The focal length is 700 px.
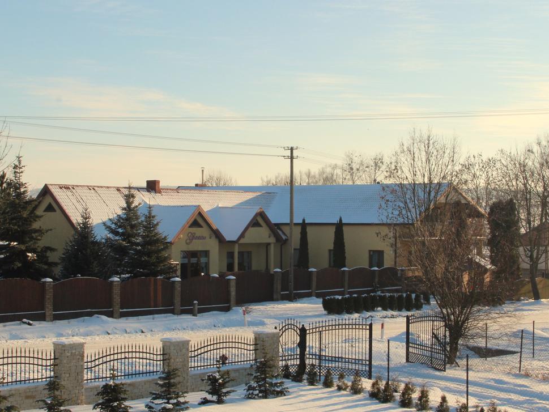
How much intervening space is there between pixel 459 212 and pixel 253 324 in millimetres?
10357

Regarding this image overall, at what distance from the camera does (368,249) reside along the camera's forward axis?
151ft

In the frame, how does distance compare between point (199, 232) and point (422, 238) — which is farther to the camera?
point (199, 232)

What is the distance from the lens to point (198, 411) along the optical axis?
1501 cm

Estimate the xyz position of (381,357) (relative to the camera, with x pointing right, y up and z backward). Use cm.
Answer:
(355, -504, -2314)

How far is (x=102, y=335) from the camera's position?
2555 cm

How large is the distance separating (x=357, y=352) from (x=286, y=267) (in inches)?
953

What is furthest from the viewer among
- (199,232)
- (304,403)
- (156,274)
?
(199,232)

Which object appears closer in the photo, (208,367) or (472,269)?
(208,367)

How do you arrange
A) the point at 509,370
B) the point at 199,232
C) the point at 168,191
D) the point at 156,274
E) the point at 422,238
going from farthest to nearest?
the point at 168,191
the point at 199,232
the point at 156,274
the point at 422,238
the point at 509,370

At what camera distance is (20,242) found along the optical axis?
3091cm

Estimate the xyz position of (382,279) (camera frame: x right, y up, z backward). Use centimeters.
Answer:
(630, -431, -4079)

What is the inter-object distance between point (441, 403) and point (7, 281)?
17482 mm

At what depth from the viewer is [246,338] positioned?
21.9 meters

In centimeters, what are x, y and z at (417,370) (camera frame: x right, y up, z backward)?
(441, -507, -2143)

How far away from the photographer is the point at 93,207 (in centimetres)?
3812

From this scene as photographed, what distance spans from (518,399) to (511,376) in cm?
319

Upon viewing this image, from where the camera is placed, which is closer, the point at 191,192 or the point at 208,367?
the point at 208,367

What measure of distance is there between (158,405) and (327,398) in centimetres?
411

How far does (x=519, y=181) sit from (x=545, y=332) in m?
18.7

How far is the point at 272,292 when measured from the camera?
35690 millimetres

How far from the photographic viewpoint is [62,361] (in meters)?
15.5

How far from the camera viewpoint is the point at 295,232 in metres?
49.7
